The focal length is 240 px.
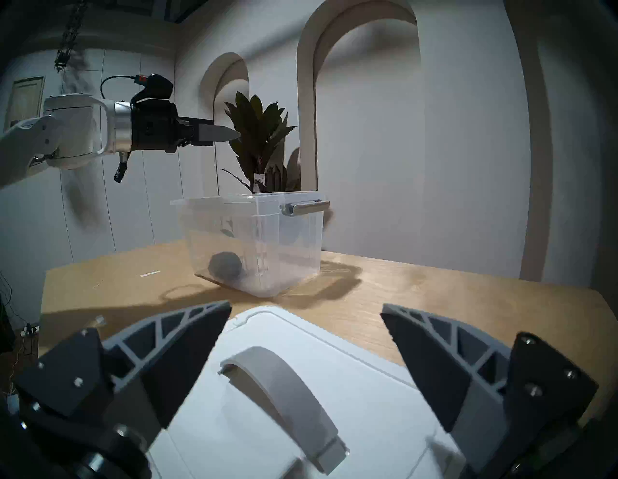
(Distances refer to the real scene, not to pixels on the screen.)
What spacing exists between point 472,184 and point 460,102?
41.5 cm

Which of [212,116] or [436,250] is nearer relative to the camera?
[436,250]

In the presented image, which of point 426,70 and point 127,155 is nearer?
point 127,155

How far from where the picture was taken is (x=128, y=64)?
1905 mm

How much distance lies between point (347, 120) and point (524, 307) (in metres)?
1.575

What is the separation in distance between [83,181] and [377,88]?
8.409 ft

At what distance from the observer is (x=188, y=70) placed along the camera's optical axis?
221.8 centimetres

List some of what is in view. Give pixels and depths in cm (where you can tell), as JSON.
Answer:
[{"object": "black mouse", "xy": [225, 265], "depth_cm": 40.7}, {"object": "small white tag", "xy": [261, 180], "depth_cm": 158.1}, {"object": "potted plant", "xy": [259, 133], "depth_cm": 146.4}, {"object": "grey latch", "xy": [306, 207], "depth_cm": 35.4}, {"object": "clear storage container", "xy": [254, 241]}]

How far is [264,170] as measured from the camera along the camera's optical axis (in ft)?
5.409

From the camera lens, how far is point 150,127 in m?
0.310

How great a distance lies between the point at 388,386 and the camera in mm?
180

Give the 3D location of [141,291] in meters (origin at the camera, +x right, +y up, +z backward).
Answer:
(-0.314, -0.102, -0.415)

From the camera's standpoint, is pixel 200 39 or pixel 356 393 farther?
pixel 200 39

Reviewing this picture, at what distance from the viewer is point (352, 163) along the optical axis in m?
1.607

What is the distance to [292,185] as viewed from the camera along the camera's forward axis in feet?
5.187

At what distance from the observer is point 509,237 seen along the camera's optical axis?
3.310ft

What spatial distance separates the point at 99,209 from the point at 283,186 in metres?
1.843

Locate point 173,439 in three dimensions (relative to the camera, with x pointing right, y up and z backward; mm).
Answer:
(-92, -140, -133)
